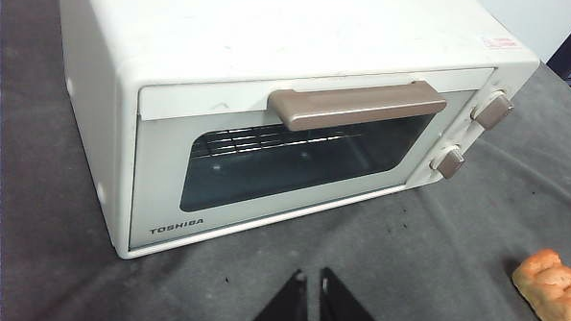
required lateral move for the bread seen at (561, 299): Right.
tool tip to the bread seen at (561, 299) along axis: 265 millimeters.
